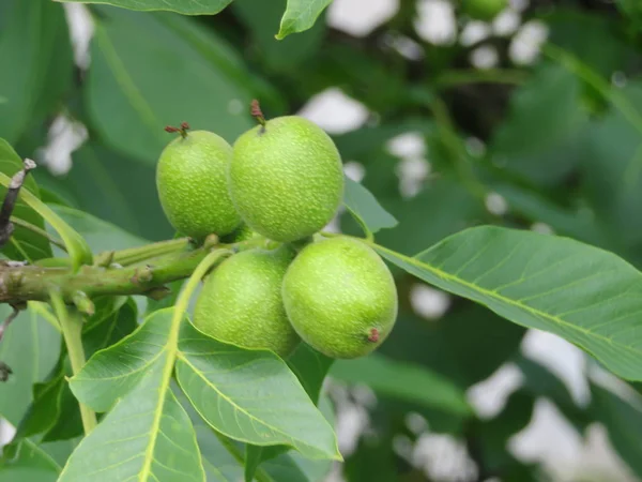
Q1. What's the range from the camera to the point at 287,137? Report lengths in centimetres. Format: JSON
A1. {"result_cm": 44.8}

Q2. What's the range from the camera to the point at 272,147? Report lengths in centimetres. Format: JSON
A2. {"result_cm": 44.5}

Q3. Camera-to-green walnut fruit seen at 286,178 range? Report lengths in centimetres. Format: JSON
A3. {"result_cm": 44.6}

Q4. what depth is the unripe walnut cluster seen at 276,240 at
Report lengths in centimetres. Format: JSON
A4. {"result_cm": 45.7}

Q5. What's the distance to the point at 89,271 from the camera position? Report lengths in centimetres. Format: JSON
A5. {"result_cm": 45.7}

